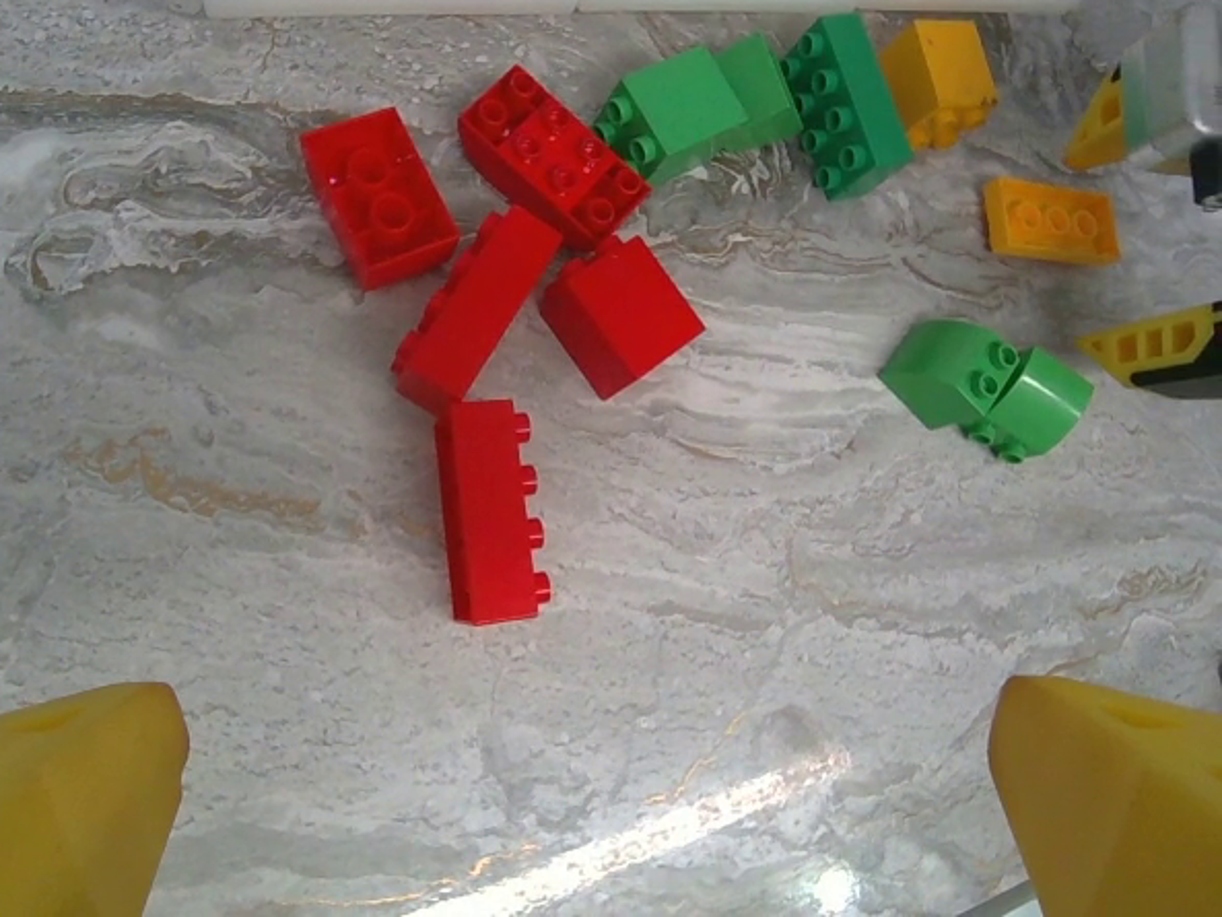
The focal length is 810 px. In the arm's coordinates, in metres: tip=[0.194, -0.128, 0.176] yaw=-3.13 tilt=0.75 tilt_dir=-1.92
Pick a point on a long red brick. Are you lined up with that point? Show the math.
Long red brick: pixel (491, 510)
Spot straight below the gripper: (415, 667)
Gap right in the picture ≈ 0.016 m
Gap up in the picture ≈ 0.044 m
Picture right, in the arm's axes = (cos(yaw), sin(yaw)) = (cos(-3.13), sin(-3.13)) = (-1.000, -0.012)
Picture up, in the arm's axes = (-sin(yaw), cos(yaw)) = (0.012, -1.000)
Move = gap right × picture right + gap up × picture up = 0.016 × (-1.000, -0.012) + 0.044 × (0.012, -1.000) = (-0.015, -0.044) m
Target = tip + move = (0.194, -0.128) + (-0.015, -0.044) = (0.179, -0.172) m
Length of the move = √((-0.015)² + (-0.044)²) = 0.046 m
Lined up (within 0.02 m)? 0.046 ≥ 0.02, so no
